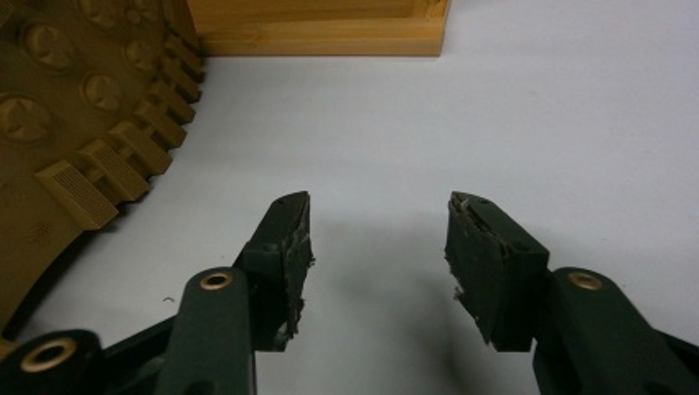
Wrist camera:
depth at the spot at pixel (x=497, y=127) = 0.152 metres
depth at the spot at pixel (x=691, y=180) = 0.123 metres
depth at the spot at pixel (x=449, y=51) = 0.188 metres
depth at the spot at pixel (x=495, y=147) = 0.146 metres
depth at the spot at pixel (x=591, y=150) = 0.137 metres
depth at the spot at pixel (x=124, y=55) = 0.149 metres
